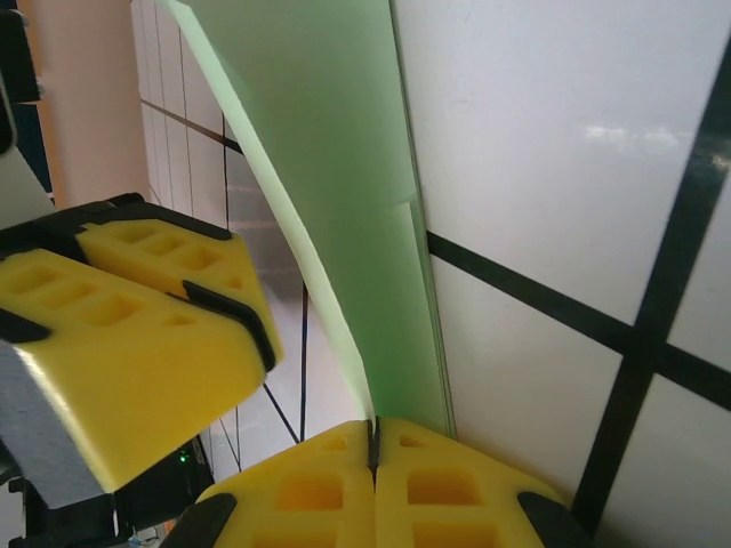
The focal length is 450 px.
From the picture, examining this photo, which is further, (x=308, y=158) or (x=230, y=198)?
(x=230, y=198)

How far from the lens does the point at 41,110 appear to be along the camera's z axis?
520mm

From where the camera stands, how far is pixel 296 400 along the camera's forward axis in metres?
0.17

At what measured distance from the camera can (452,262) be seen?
3.16 inches

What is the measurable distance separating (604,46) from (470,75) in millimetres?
23

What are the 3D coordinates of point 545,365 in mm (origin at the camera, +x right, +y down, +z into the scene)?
(26, 13, 65)

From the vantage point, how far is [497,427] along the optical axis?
76 mm

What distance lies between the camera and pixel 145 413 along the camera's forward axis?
8.7 centimetres

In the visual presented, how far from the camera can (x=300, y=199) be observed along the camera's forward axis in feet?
0.29

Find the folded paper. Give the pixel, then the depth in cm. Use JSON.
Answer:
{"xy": [331, 171], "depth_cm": 8.7}

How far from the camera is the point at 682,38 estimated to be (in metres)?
0.04

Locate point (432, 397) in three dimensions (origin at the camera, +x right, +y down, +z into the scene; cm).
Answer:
(1.3, 2.3, 8.8)

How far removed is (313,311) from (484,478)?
8.4 centimetres

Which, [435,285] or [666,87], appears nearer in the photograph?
[666,87]

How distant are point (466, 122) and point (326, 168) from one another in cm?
2.8

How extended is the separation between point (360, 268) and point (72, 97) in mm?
596

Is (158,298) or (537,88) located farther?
(158,298)

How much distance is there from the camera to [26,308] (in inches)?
3.45
